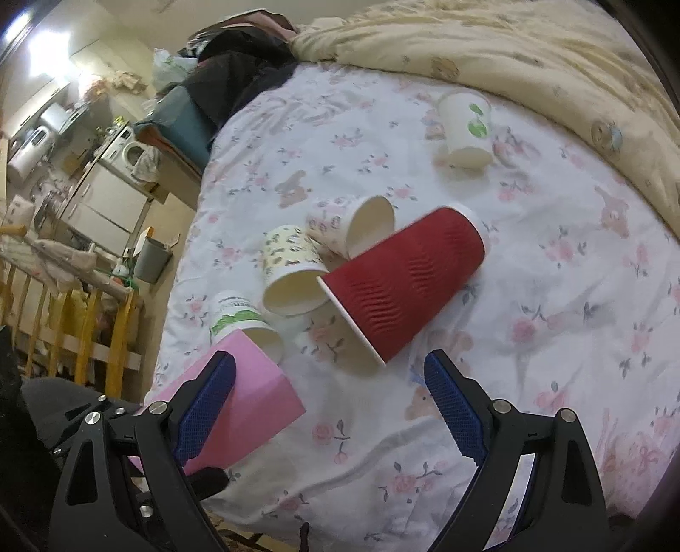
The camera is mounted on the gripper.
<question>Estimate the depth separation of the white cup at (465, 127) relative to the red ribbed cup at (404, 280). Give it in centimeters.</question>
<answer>about 5.0 cm</answer>
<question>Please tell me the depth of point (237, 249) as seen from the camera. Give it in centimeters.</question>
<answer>about 35.6 cm</answer>
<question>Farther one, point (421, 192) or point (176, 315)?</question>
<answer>point (176, 315)</answer>
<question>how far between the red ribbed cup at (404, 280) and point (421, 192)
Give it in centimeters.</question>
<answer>about 15.8 cm</answer>
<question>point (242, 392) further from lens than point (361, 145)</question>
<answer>no</answer>
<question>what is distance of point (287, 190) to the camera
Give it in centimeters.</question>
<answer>about 36.8 cm</answer>
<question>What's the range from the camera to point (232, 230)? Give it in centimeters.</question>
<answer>about 37.5 cm</answer>
